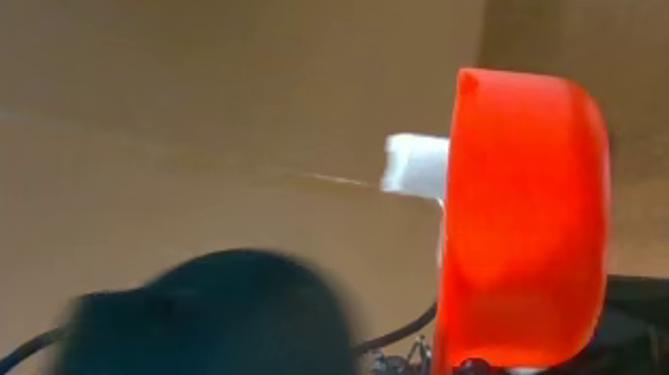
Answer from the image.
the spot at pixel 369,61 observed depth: 1041 mm.
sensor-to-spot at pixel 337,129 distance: 1028 mm.
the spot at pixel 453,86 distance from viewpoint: 1045 mm.
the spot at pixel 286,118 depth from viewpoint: 1024 mm.
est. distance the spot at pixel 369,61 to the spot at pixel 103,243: 444 mm.
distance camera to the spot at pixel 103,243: 993 mm.
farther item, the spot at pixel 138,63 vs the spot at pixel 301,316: The spot at pixel 138,63.
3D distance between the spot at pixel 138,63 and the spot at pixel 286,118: 217 mm.
